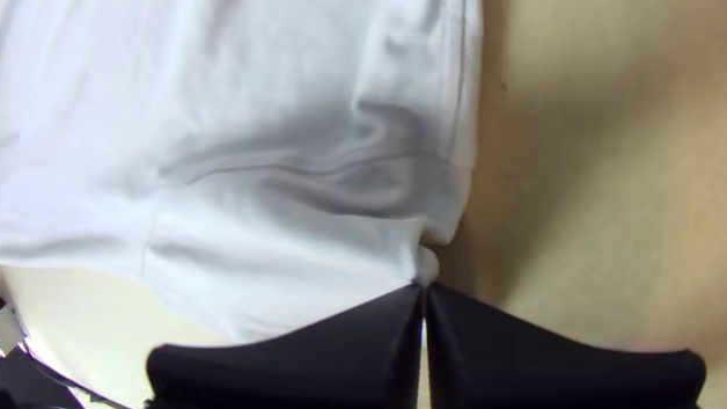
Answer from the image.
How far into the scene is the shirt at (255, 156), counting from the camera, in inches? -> Approximately 6.7 in.
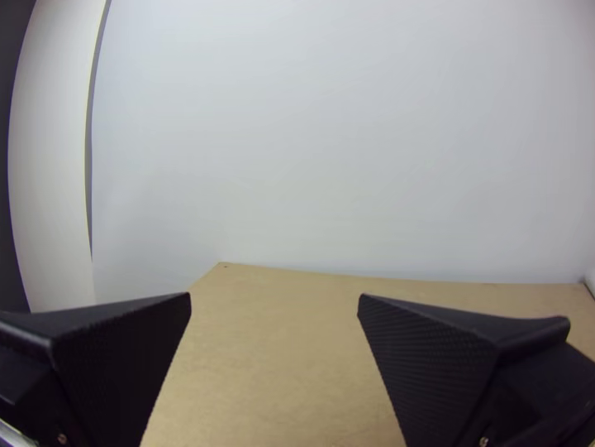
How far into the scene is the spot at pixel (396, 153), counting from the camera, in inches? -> Approximately 20.6 in.
